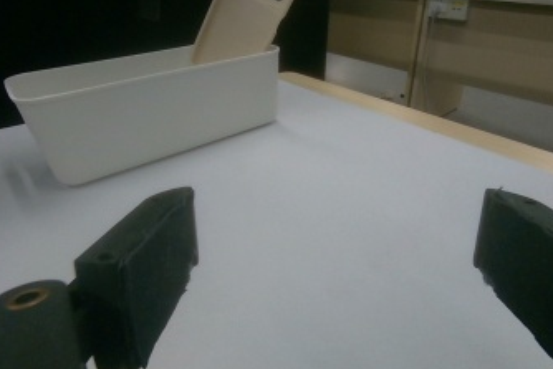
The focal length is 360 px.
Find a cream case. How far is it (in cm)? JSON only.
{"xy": [242, 22], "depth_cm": 42.9}
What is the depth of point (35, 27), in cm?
67.8
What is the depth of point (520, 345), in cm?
20.8
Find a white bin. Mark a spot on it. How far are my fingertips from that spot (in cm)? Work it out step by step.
Where the fingertips would meet: at (331, 202), depth ≈ 11.2 cm
White bin: at (151, 121), depth ≈ 36.6 cm
Forward = object depth − fingertip depth = 36.6 − 11.2 = 25.4 cm
Right of the fingertips ≈ -16.3 cm
Down from the fingertips ≈ -6.8 cm
Distance = √(forward² + right² + down²) = √(25.4² + (-16.3)² + (-6.8)²) = 30.9 cm
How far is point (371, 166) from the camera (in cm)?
38.4
